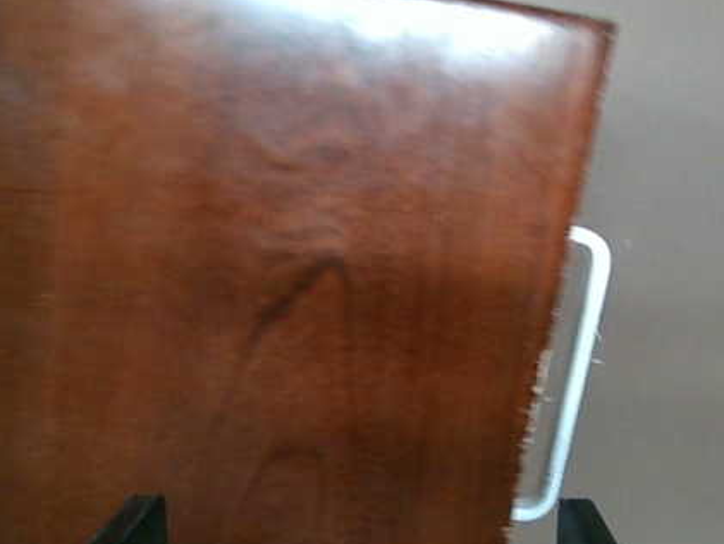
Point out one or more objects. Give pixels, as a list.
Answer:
- handle [571,374]

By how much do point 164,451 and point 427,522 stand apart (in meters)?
0.126

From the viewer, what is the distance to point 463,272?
0.286 meters

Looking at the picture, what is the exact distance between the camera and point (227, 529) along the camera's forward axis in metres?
0.318

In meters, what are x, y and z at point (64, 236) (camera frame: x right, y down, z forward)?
(-0.127, -0.015, 0.292)

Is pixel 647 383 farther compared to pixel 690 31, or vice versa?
pixel 647 383

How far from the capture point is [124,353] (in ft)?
0.991

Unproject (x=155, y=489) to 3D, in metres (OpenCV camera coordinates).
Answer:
(-0.095, 0.101, 0.316)

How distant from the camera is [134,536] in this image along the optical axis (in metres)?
0.139

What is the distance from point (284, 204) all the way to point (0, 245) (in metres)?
0.124

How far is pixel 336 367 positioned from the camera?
298mm

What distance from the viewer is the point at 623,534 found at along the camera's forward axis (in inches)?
21.10

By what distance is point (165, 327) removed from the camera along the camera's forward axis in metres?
0.298

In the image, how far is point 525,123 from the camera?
0.889 ft

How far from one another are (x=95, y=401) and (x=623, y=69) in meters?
0.397

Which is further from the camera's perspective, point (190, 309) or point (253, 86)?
point (190, 309)

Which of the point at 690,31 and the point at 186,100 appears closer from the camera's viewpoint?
the point at 186,100

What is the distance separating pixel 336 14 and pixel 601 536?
216 mm
